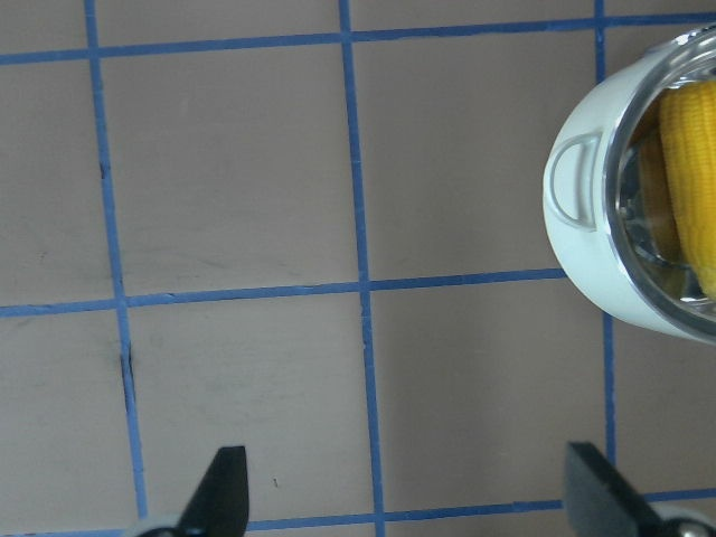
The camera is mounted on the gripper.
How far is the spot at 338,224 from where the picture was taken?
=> 505 millimeters.
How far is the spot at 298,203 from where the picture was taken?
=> 503 millimeters.
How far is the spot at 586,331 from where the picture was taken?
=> 517 millimeters.
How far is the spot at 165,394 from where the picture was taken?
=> 515 millimeters.
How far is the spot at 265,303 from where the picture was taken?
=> 510 millimeters.
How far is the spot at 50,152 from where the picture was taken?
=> 496 millimeters.
